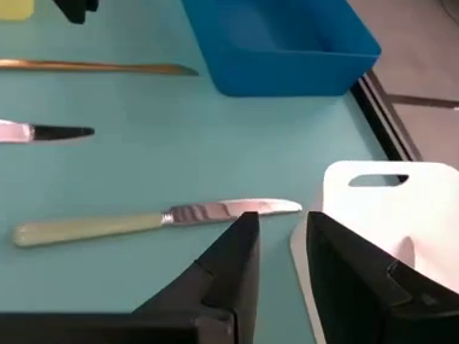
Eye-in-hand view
(1) Suppose the pale yellow handle at (35, 233) is dragged straight away from the blade at (221, 210). Which way does it move in the camera's view, right or left?
1) left
2) right
Solution: 1
(2) Seen from the camera, which direction should I sweep my arm to get from the blade at (221, 210) over to the pale yellow handle at (35, 233): right or left?
1) left
2) right
Solution: 1
